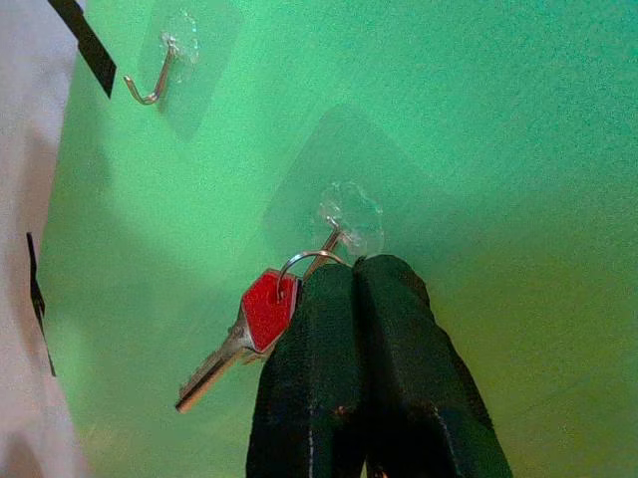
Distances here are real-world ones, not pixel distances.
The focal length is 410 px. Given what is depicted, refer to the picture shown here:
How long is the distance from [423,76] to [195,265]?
0.378ft

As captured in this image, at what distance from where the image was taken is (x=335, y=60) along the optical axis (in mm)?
109

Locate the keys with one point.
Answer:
(244,333)

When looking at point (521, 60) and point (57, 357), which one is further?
point (57, 357)

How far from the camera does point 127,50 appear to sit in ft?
0.596

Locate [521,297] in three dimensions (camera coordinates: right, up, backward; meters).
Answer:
(0.044, -0.013, -0.087)

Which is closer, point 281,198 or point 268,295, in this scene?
point 268,295

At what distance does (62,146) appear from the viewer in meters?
0.253

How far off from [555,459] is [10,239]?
441 mm

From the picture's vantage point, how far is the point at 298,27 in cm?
11.6

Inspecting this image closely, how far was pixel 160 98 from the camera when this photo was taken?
0.167 m

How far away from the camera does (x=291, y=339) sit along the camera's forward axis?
0.069 metres

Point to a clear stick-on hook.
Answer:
[344, 220]

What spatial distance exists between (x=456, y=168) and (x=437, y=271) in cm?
2.5

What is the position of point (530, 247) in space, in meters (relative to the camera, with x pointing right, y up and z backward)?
(0.045, -0.002, -0.085)

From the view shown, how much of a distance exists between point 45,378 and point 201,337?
278mm

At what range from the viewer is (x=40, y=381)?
1.193 feet

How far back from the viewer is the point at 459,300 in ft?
0.315

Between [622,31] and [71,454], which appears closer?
[622,31]
